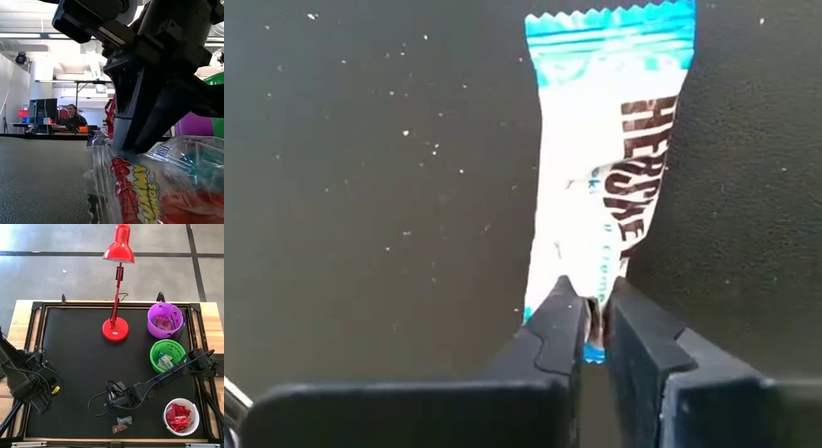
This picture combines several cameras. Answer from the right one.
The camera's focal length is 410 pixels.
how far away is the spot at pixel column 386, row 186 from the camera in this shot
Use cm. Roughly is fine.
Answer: 14 centimeters or so.
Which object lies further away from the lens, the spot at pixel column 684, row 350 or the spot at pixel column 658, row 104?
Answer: The spot at pixel column 658, row 104 is farther.
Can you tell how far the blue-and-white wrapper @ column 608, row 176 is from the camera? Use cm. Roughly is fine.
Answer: The depth is 9 centimeters.
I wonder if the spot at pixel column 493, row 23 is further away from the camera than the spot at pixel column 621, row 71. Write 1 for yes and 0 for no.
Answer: 1
